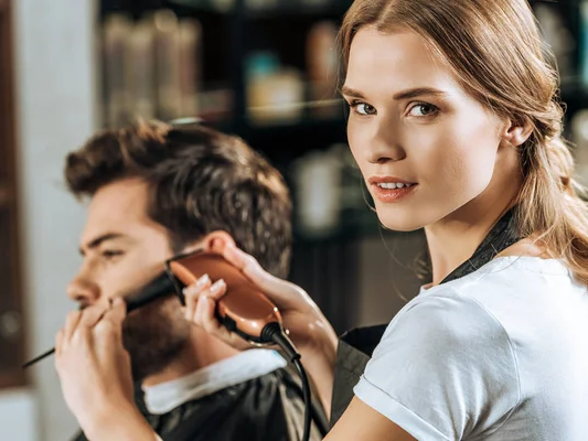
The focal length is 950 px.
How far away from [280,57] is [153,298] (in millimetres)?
2522

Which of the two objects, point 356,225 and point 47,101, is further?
point 356,225

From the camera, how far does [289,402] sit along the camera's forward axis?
1.04m

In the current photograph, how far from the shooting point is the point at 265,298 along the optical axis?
96cm

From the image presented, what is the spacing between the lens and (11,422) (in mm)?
2698

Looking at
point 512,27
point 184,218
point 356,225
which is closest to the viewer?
point 512,27

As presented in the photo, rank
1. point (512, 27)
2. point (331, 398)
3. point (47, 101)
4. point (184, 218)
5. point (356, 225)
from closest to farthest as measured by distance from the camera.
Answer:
1. point (512, 27)
2. point (331, 398)
3. point (184, 218)
4. point (47, 101)
5. point (356, 225)

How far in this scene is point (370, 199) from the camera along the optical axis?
937mm

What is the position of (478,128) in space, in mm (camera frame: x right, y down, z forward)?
(144, -72, 742)

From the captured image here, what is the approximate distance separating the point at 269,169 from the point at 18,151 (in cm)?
171

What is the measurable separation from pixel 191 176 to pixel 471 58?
1.47ft

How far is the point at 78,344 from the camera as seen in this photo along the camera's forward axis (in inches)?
38.5

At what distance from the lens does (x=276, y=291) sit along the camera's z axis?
1.00 meters

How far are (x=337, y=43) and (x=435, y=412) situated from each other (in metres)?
0.33

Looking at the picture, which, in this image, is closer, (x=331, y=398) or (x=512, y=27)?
(x=512, y=27)

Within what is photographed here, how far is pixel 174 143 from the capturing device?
110 centimetres

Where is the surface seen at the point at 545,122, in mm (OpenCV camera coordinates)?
(207, -80, 783)

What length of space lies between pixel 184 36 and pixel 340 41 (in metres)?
2.09

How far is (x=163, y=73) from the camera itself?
2.72m

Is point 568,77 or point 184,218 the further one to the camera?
point 568,77

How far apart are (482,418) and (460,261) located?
0.15 metres

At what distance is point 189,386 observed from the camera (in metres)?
1.11

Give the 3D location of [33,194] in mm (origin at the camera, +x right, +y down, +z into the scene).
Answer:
(-711, -71, 2594)
